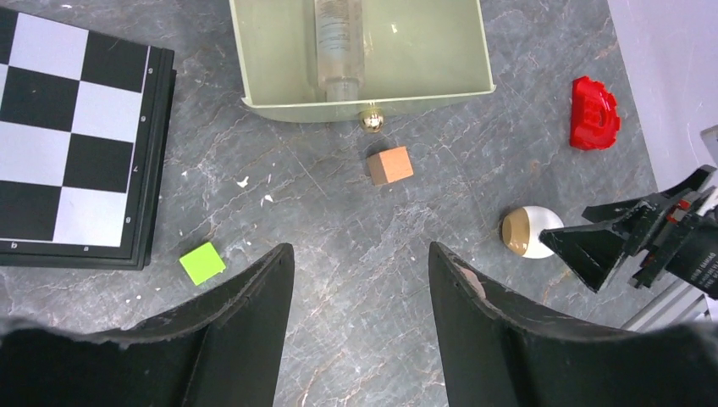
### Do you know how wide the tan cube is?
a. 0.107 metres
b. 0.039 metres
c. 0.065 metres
b. 0.039 metres

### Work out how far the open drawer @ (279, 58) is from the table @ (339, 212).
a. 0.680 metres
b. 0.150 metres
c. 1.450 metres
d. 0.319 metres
b. 0.150 metres

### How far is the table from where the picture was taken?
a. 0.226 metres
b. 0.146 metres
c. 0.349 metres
c. 0.349 metres

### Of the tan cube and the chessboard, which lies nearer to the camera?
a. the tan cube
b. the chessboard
b. the chessboard

